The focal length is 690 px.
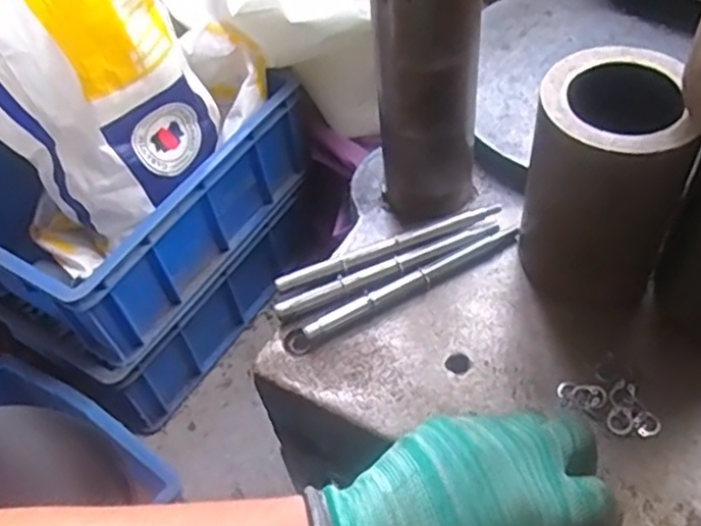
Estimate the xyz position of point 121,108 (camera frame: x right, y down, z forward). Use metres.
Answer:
(-0.242, -0.164, 0.740)

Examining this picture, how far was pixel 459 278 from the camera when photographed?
1.517ft

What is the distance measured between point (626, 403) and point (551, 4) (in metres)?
0.38

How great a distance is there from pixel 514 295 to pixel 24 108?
0.56 metres

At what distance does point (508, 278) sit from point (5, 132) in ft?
1.93

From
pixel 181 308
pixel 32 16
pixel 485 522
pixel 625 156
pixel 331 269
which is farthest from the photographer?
pixel 181 308

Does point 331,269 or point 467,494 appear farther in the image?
point 331,269

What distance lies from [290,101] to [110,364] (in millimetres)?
381

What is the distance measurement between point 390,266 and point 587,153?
156 mm

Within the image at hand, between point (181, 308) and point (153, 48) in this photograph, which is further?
point (181, 308)

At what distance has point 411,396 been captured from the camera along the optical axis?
0.41m

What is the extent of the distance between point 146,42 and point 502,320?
1.609 ft

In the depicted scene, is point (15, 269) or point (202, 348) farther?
point (202, 348)

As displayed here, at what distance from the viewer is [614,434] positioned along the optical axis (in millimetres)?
383

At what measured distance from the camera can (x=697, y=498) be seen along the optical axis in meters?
0.36

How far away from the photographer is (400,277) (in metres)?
0.46

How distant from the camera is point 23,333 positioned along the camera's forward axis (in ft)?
2.87

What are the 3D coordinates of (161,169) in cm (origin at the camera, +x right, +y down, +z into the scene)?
(-21.9, -10.8, 80.9)

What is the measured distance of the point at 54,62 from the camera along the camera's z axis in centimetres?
68.1

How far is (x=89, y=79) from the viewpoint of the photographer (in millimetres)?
697

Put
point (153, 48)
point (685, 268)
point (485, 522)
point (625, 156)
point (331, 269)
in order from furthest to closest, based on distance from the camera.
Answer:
point (153, 48)
point (331, 269)
point (685, 268)
point (625, 156)
point (485, 522)

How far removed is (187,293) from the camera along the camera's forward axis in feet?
2.76

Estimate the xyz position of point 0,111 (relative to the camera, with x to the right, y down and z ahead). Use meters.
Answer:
(-0.368, -0.159, 0.739)
